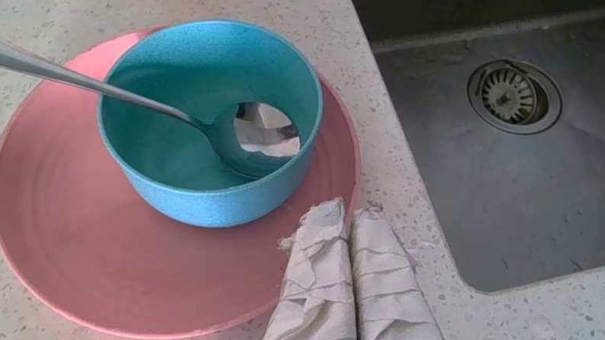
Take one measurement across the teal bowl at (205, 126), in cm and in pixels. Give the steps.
Actual size ≈ 12.0 cm
Endpoints: (180, 221), (233, 21)
Size in the image = √((233 − 180)² + (221 − 21)²) = 207 px
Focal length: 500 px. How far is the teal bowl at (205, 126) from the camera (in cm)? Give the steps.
Depth = focal length × actual size / size in the image = 500 × 12.0 / 207 = 29.0 cm
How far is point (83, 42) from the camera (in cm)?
34.9
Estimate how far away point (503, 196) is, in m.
0.566
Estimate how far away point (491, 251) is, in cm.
53.2
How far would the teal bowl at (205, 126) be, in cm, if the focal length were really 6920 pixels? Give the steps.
Depth = focal length × actual size / size in the image = 6920 × 12.0 / 207 = 401.2 cm
